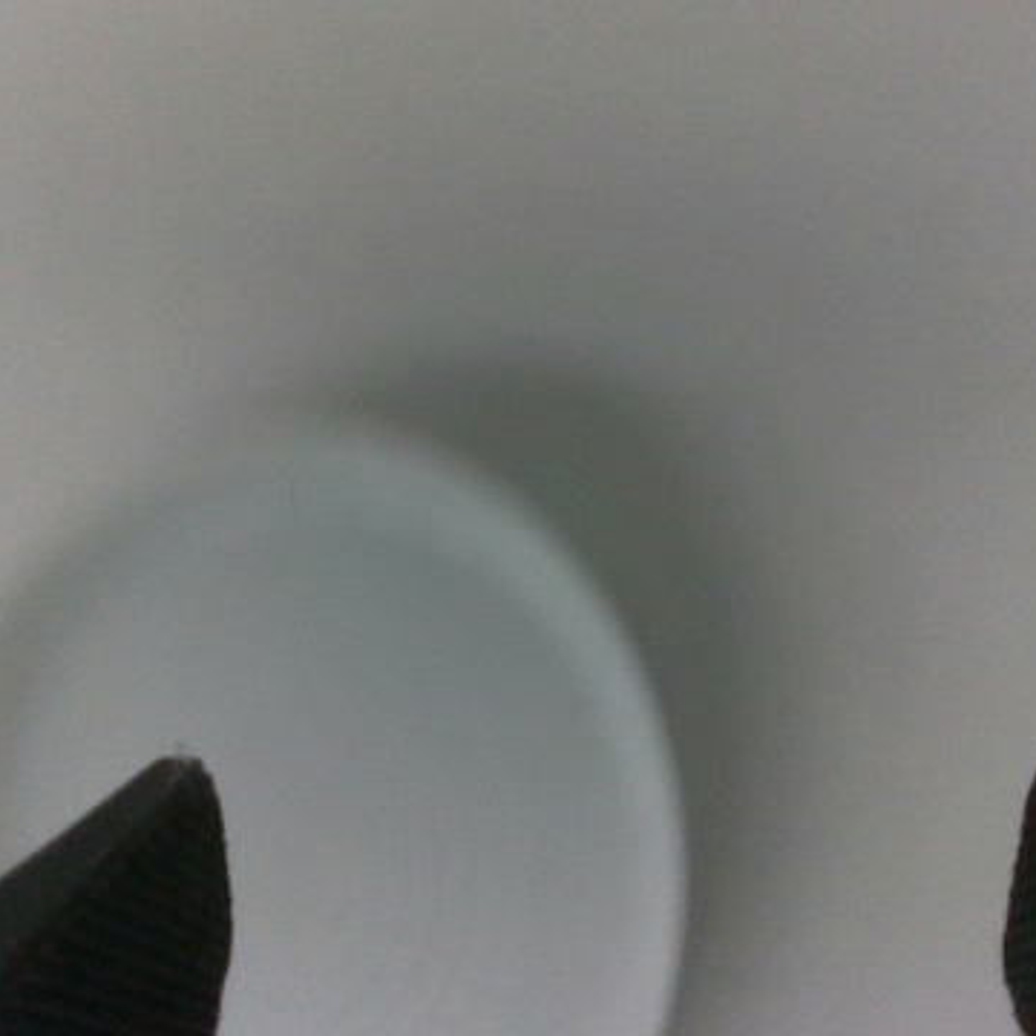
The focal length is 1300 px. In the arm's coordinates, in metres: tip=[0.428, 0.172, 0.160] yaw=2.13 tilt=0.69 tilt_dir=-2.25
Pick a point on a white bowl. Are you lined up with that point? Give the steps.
White bowl: pixel (317, 752)
Going straight down, the gripper lands at: (777, 901)
Gap right in the picture ≈ -0.100 m
Gap up in the picture ≈ 0.031 m
Picture right, in the arm's axes = (cos(yaw), sin(yaw)) = (cos(2.13), sin(2.13)) = (-0.531, 0.848)
Picture up, in the arm's axes = (-sin(yaw), cos(yaw)) = (-0.848, -0.531)
Move = gap right · picture right + gap up · picture up = -0.100 · (-0.531, 0.848) + 0.031 · (-0.848, -0.531) = (0.027, -0.101) m
New position = tip + move = (0.428, 0.172) + (0.027, -0.101) = (0.455, 0.071) m
Distance to move = √(0.027² + (-0.101)²) = 0.105 m
Lined up (within 0.02 m)? 0.105 ≥ 0.02, so no
